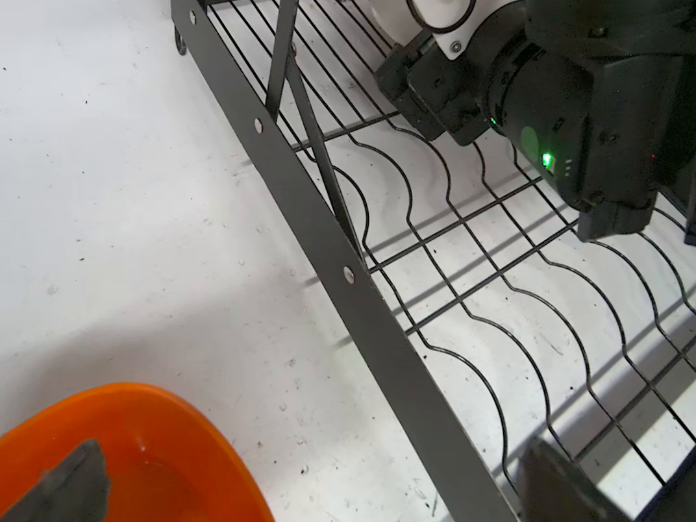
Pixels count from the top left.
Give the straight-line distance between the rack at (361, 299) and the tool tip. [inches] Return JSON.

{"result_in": 4.8}

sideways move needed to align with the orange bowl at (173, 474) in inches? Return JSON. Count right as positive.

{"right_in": -2.4}

